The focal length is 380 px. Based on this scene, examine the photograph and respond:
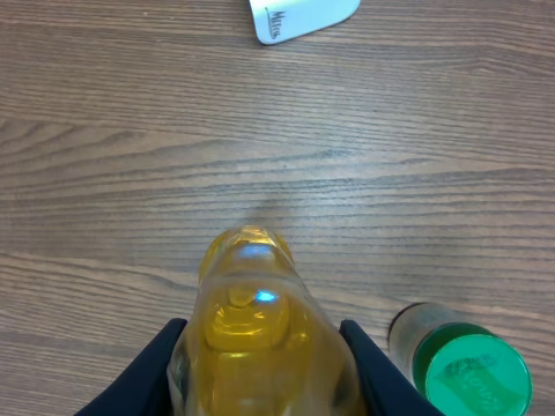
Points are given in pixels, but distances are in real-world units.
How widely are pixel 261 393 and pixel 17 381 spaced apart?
363 mm

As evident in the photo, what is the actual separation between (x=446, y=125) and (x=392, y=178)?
0.214 feet

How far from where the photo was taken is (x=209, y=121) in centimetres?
33.0

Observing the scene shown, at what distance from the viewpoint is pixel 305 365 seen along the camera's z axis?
7.8 centimetres

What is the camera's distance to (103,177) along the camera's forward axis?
329 mm

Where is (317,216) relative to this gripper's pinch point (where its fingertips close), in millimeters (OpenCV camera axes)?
(40, -26, 232)

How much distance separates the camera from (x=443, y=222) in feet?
1.07

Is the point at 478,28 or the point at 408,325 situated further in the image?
the point at 478,28

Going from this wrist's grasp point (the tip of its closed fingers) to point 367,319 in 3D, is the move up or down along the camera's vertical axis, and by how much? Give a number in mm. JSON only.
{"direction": "down", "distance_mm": 62}

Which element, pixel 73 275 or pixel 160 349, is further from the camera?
pixel 73 275

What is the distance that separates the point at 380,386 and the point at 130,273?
305 mm

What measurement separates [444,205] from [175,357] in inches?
11.96

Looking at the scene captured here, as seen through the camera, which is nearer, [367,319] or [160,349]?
[160,349]

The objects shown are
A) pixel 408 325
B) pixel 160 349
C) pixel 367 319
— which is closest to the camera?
pixel 160 349

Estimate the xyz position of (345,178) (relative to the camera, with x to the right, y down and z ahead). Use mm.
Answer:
(58, -25, 328)

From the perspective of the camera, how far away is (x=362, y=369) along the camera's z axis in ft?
0.23

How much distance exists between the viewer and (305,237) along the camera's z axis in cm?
32.7

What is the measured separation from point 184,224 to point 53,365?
175 millimetres

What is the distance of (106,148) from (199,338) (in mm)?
292

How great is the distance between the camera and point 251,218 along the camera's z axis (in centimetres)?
32.7

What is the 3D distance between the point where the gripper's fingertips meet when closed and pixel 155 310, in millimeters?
259

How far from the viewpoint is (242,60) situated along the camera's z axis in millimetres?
331

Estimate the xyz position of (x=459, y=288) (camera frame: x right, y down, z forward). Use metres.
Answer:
(0.154, 0.068, 0.325)

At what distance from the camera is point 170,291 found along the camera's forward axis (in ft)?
1.07

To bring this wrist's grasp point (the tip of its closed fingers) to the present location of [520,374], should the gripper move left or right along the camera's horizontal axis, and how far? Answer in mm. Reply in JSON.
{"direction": "right", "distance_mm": 158}

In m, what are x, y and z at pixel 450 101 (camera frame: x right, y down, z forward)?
(0.148, -0.092, 0.329)

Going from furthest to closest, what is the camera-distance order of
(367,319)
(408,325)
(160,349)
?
(367,319) > (408,325) > (160,349)
